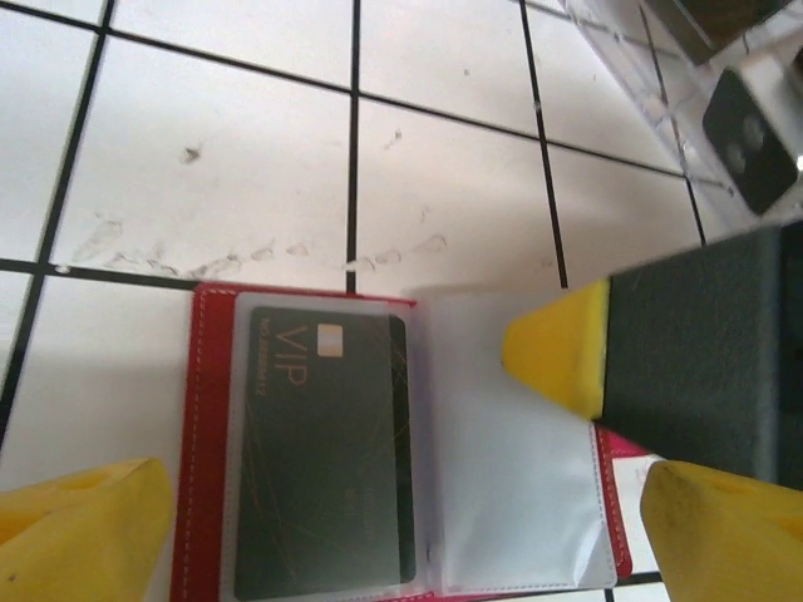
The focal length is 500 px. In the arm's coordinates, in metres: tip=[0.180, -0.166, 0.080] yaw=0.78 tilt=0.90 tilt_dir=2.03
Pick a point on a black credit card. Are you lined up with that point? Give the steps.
Black credit card: pixel (320, 453)
Spot straight below the gripper: (323, 489)
Offset right in the image ≈ -0.001 m
Offset up in the image ≈ 0.011 m
Image right, in the arm's axes = (cos(yaw), sin(yaw)) = (cos(0.78), sin(0.78)) = (0.711, 0.703)
Image up, in the arm's axes = (-sin(yaw), cos(yaw)) = (-0.703, 0.711)
Move = offset right × image right + offset up × image up = -0.001 × (0.711, 0.703) + 0.011 × (-0.703, 0.711) = (-0.008, 0.007) m
Target = tip + move = (0.180, -0.166) + (-0.008, 0.007) = (0.172, -0.159) m
Length of the move = √((-0.008)² + 0.007²) = 0.011 m
Lined up (within 0.02 m)? 0.011 < 0.02, so yes
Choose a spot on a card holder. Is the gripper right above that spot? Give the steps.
Card holder: pixel (202, 428)
Spot straight below the gripper: (323, 489)
Offset right in the image ≈ -0.038 m
Offset up in the image ≈ 0.017 m
Image right, in the arm's axes = (cos(yaw), sin(yaw)) = (cos(0.78), sin(0.78)) = (0.711, 0.703)
Image up, in the arm's axes = (-sin(yaw), cos(yaw)) = (-0.703, 0.711)
Move = offset right × image right + offset up × image up = -0.038 × (0.711, 0.703) + 0.017 × (-0.703, 0.711) = (-0.039, -0.015) m
Target = tip + move = (0.180, -0.166) + (-0.039, -0.015) = (0.141, -0.181) m
Length of the move = √((-0.039)² + (-0.015)²) = 0.042 m
Lined up (within 0.02 m)? 0.042 ≥ 0.02, so no
